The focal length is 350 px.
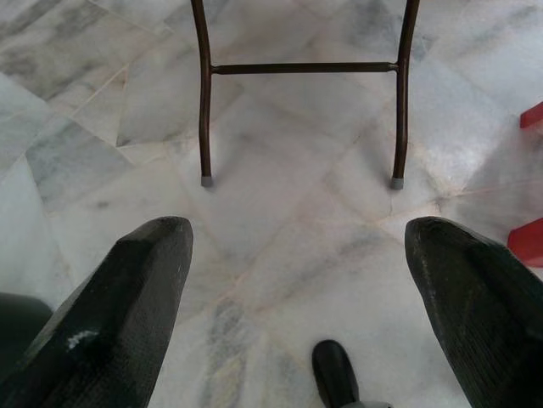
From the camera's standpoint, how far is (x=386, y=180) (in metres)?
0.728

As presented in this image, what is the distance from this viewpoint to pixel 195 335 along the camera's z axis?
0.678 m

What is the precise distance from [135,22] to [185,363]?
33.87 inches

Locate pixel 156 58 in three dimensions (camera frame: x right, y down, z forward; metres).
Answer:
(-0.305, -0.379, 0.887)

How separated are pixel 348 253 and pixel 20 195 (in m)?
0.785

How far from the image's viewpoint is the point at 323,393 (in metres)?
0.613

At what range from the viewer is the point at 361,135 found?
30.12 inches

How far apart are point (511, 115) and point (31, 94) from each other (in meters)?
1.162

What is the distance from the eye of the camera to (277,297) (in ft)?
2.236

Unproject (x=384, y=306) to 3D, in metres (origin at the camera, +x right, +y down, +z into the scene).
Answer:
(0.207, 0.190, 0.654)

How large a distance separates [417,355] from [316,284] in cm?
21.8

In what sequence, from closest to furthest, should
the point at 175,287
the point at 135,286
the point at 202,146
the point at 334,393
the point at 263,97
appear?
1. the point at 135,286
2. the point at 175,287
3. the point at 334,393
4. the point at 202,146
5. the point at 263,97

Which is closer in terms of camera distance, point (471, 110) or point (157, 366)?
point (157, 366)

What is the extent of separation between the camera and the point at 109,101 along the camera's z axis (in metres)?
0.870

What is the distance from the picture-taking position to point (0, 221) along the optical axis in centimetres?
82.3

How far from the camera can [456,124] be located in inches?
29.45

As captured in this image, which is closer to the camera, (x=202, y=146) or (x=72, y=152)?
(x=202, y=146)

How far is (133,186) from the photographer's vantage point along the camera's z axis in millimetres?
799

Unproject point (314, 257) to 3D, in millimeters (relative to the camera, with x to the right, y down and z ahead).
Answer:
(79, 105, 696)

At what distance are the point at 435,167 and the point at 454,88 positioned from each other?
199 mm

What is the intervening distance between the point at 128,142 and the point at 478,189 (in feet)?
2.582

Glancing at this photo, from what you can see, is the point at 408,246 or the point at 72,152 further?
the point at 72,152

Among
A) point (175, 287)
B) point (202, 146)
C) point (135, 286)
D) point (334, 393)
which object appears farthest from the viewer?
point (202, 146)
